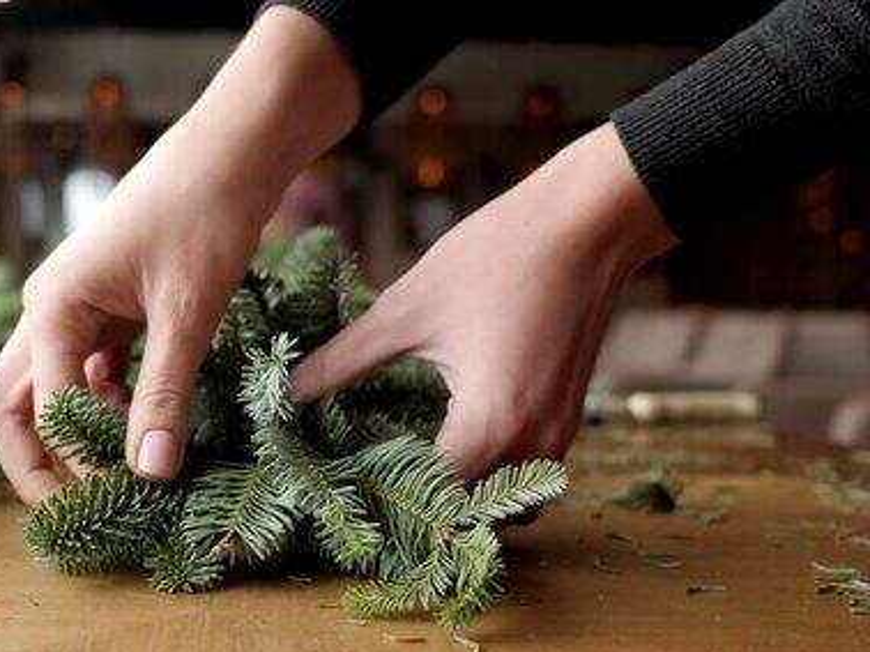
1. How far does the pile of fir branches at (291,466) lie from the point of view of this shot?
40.6in
